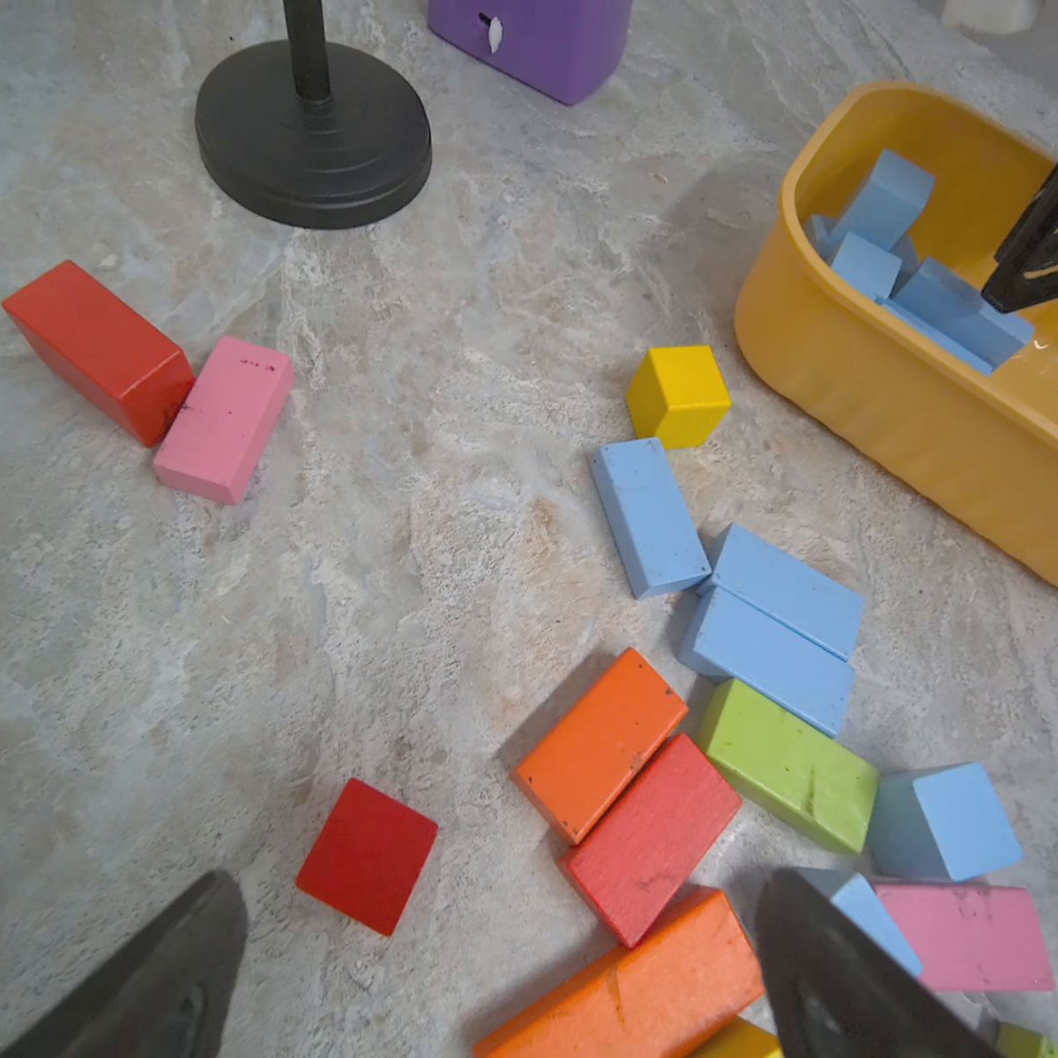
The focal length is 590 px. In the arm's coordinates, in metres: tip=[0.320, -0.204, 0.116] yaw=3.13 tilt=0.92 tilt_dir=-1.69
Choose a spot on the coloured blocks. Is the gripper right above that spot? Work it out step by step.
Coloured blocks: at (601, 741)
Going straight down, the gripper lands at: (460, 870)
Error right in the image ≈ 0.044 m
Error up in the image ≈ 0.035 m
Image right, in the arm's axes = (cos(yaw), sin(yaw)) = (cos(3.13), sin(3.13)) = (-1.000, 0.012)
Image up, in the arm's axes = (-sin(yaw), cos(yaw)) = (-0.012, -1.000)
Move = error right · image right + error up · image up = 0.044 · (-1.000, 0.012) + 0.035 · (-0.012, -1.000) = (-0.044, -0.034) m
New position = tip + move = (0.320, -0.204) + (-0.044, -0.034) = (0.276, -0.238) m
Distance to move = √((-0.044)² + (-0.034)²) = 0.056 m
Lined up (within 0.02 m)? 0.056 ≥ 0.02, so no
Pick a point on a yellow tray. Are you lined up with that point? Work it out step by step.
Yellow tray: at (964, 459)
Going straight down, the gripper lands at: (460, 870)
Error right in the image ≈ 0.195 m
Error up in the image ≈ 0.137 m
Image right, in the arm's axes = (cos(yaw), sin(yaw)) = (cos(3.13), sin(3.13)) = (-1.000, 0.012)
Image up, in the arm's axes = (-sin(yaw), cos(yaw)) = (-0.012, -1.000)
Move = error right · image right + error up · image up = 0.195 · (-1.000, 0.012) + 0.137 · (-0.012, -1.000) = (-0.197, -0.135) m
New position = tip + move = (0.320, -0.204) + (-0.197, -0.135) = (0.123, -0.339) m
Distance to move = √((-0.197)² + (-0.135)²) = 0.239 m
Lined up (within 0.02 m)? 0.239 ≥ 0.02, so no
